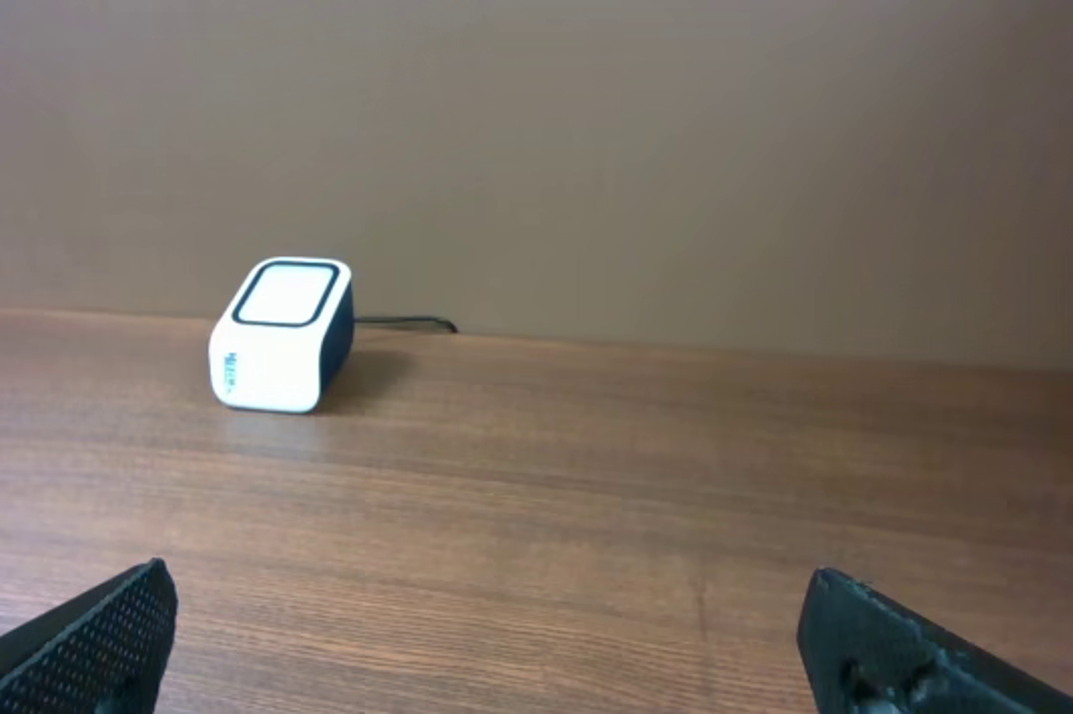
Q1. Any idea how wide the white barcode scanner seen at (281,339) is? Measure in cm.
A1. I'd say 10.8 cm.

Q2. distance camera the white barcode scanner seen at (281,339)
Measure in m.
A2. Close to 0.483 m.

